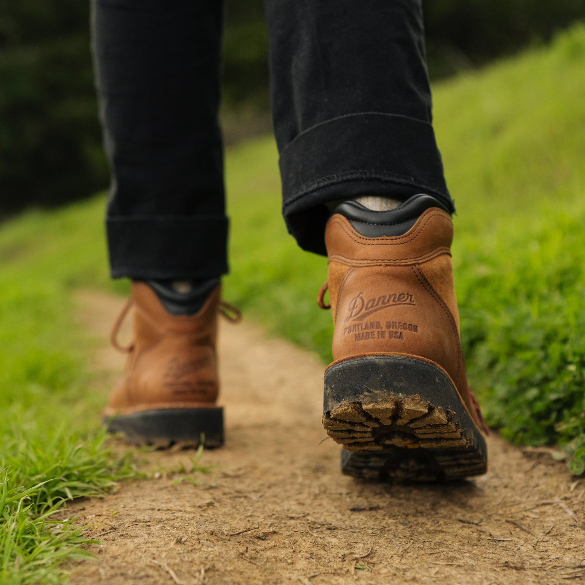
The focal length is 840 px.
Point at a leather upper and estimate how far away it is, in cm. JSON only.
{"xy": [397, 295], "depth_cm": 56.7}
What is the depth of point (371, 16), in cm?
56.3
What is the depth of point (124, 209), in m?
0.770
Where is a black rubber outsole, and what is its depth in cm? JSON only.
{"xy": [400, 421], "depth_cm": 54.5}
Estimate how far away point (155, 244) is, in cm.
76.1
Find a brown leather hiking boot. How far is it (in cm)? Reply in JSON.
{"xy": [399, 347], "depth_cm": 55.4}
